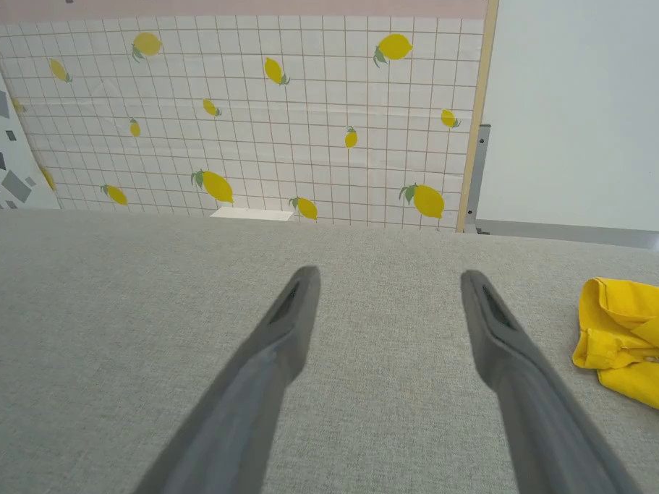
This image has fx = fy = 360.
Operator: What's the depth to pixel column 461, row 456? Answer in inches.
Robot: 7.5
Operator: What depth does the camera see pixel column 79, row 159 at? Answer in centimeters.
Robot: 111.9
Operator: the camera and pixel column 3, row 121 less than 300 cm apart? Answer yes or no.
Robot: Yes.
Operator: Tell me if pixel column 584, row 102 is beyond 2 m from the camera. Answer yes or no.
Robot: No.
